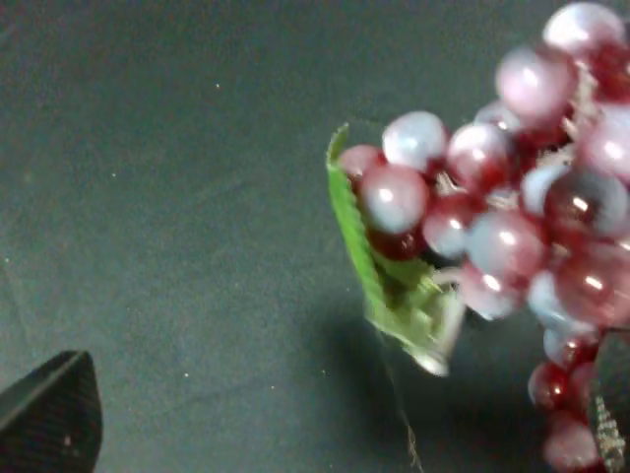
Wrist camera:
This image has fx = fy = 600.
What depth would a depth sensor at the camera report for the surface at (508, 356)? In cm, please. Leave out the unit. -> 21.8
Find the real distance, not the image one, between the surface at (322, 22) and the surface at (288, 136). In cm, please. Leave out the unit. -> 4.7
How far is the surface at (81, 313) from where the picture was taken? In cm, please. Leave out the unit. -> 23.3
At what distance from the camera does the surface at (288, 136) appear? In cm, please. Leave out the unit. -> 23.3
